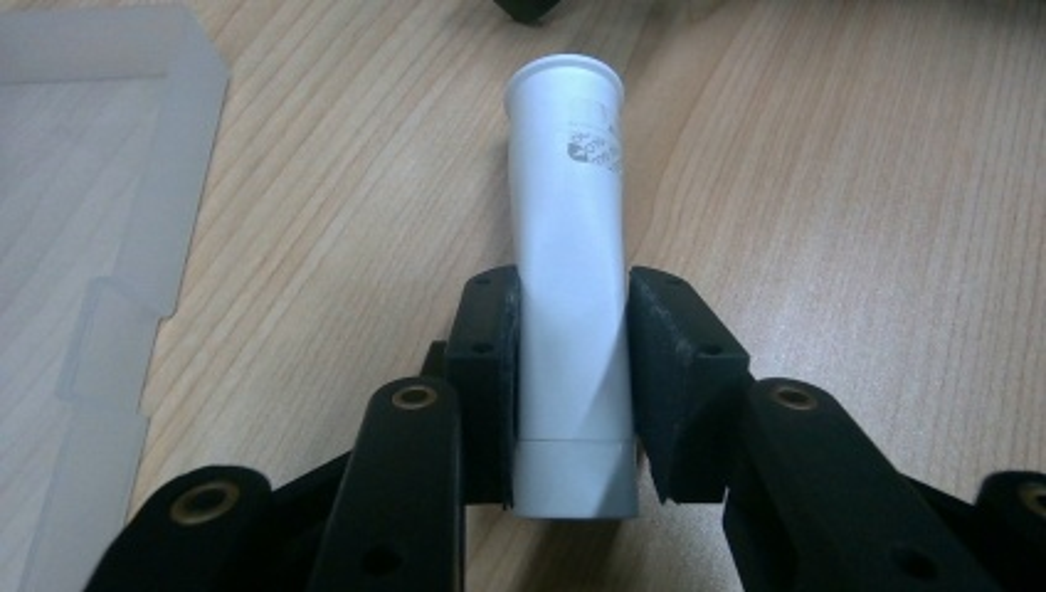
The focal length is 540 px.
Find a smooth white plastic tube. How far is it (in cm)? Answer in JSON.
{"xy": [576, 445], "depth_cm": 7.9}
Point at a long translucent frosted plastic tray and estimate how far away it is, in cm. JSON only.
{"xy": [114, 75], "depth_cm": 14.5}
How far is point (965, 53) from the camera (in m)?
0.142
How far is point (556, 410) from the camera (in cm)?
8.1
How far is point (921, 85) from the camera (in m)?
0.138
